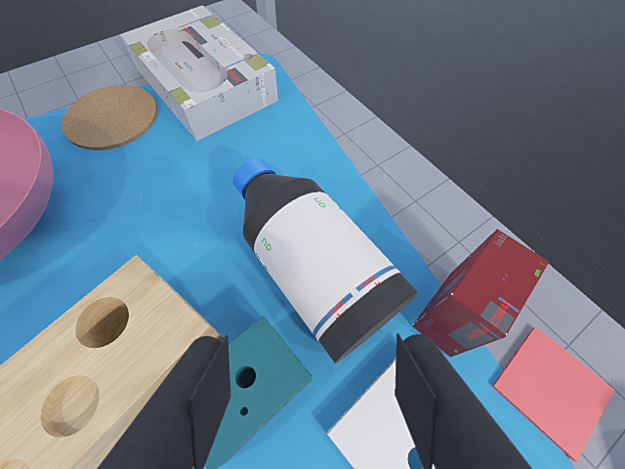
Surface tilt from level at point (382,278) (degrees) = 20
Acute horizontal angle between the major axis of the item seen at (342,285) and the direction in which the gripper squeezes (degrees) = 54
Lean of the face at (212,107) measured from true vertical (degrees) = 0
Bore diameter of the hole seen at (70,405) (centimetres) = 2.6
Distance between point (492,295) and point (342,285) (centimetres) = 7.5
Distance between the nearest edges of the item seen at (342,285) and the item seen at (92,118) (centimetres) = 13.2
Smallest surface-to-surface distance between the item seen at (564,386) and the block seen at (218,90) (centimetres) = 29.5
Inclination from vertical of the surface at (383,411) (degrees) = 90
